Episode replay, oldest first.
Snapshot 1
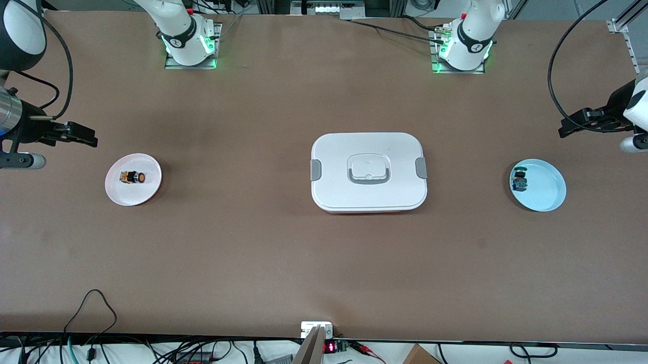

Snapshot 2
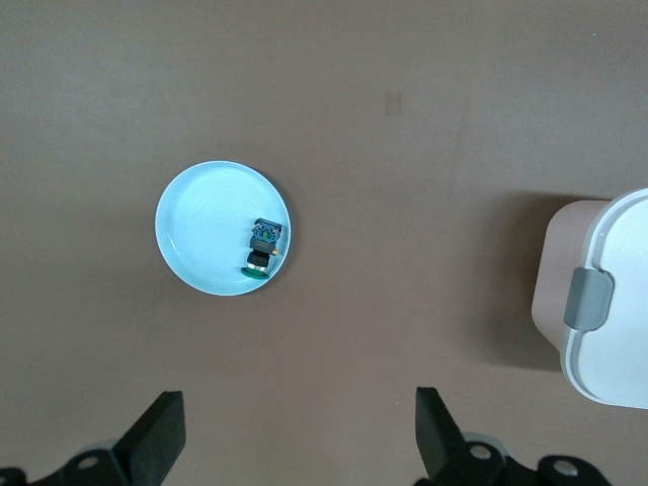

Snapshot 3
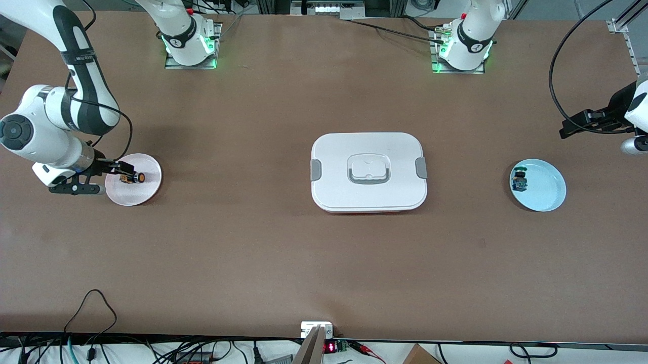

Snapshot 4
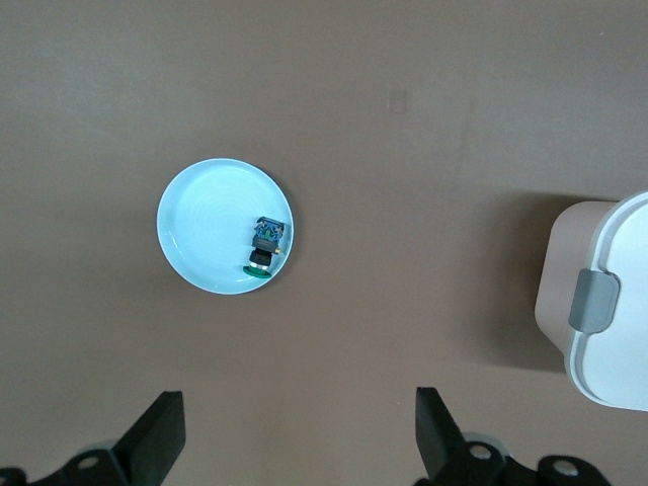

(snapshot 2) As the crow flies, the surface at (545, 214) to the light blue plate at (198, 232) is forty-seven centimetres.
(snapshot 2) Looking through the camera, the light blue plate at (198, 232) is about fifty-four centimetres away.
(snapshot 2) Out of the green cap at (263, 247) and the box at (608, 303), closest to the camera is the box.
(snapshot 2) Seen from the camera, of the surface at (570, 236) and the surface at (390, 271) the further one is the surface at (390, 271).
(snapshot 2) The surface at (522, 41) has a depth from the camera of forty-nine centimetres.
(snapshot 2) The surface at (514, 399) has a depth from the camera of fifty-eight centimetres.
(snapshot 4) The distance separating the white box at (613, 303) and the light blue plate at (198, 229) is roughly forty-nine centimetres.
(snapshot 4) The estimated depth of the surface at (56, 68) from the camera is fifty centimetres.
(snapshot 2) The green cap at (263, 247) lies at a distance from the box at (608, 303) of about thirty-nine centimetres.
